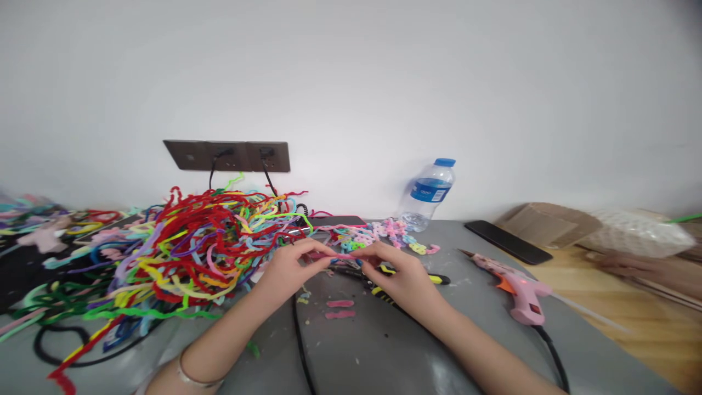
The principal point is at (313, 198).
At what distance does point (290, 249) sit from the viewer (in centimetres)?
23.3

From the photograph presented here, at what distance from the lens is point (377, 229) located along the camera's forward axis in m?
0.40

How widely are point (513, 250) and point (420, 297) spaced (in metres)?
0.39

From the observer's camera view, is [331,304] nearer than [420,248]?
Yes

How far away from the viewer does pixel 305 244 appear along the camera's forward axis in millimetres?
241

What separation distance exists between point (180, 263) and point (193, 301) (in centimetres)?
9.0

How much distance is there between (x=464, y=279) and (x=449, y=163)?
0.906 ft

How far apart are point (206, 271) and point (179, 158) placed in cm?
31.3

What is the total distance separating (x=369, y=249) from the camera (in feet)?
0.78

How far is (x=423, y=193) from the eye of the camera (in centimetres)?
34.9

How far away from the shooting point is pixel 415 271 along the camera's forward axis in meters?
0.21

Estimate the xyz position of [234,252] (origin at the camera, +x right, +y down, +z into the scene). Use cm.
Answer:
(-14.0, 12.6, 30.3)

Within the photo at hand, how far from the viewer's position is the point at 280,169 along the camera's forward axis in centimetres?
37.3

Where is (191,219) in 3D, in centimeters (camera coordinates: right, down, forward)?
(-20.3, 4.7, 28.3)

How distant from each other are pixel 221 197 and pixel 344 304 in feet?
1.07

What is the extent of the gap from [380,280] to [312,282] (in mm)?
132

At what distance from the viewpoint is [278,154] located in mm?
359

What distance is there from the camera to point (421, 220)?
17.43 inches

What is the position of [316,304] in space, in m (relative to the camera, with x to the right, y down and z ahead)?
(0.004, 0.221, 0.269)
